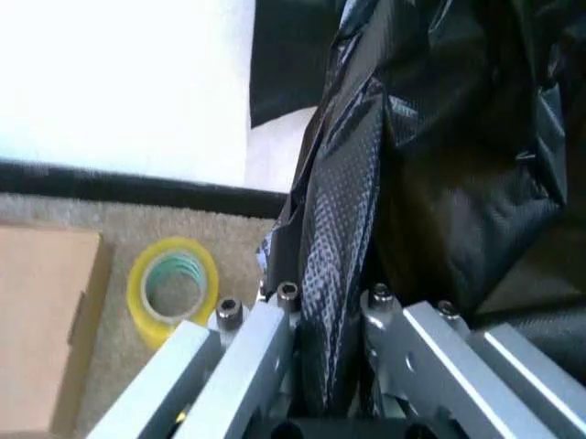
From the spot at 186,195, how far is the spot at 42,305? I need it in cm. A rough figure will do. About 23 centimeters.
Looking at this photo, what's the depth of the spot at 84,400? I need it in cm. A rough figure will do. About 35 centimeters.
Determine the additional camera distance of the spot at 288,166 over the spot at 293,102. I need it in cm. A rough figure will do. About 15 centimeters.
how far away is the spot at 186,195 from the camera in this shot
I need it in cm. A rough figure will do. About 51 centimeters.
